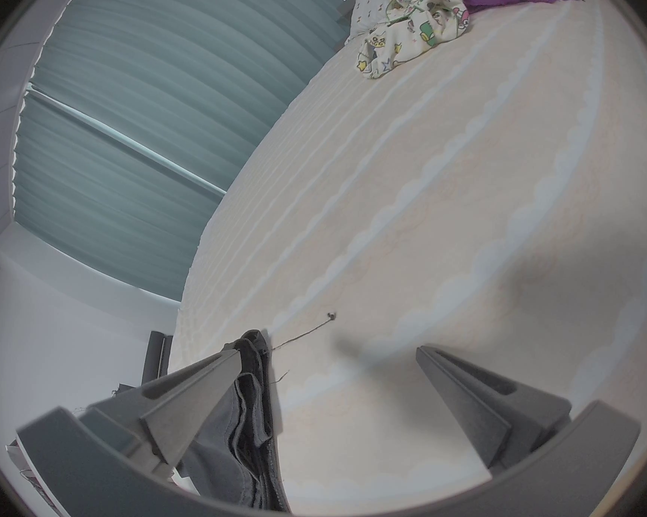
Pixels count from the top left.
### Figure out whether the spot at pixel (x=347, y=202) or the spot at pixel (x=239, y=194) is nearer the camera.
The spot at pixel (x=347, y=202)

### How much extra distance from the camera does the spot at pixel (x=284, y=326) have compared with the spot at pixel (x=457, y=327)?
3.9 inches

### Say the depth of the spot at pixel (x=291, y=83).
42.2 inches

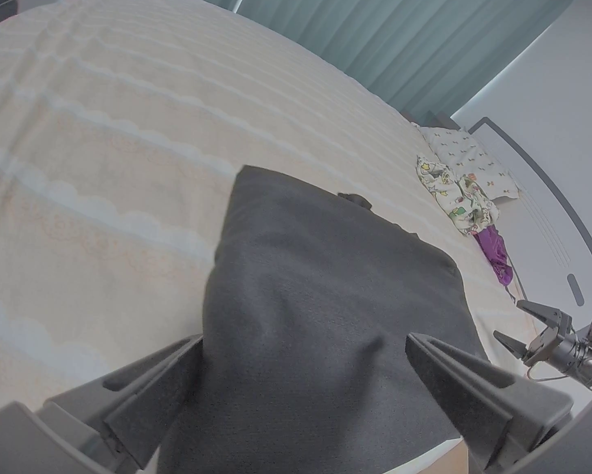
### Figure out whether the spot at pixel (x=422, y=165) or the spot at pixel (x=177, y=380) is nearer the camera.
The spot at pixel (x=177, y=380)

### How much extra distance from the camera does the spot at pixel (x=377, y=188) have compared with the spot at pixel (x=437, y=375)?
9.1 inches

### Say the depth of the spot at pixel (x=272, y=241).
4.3 inches

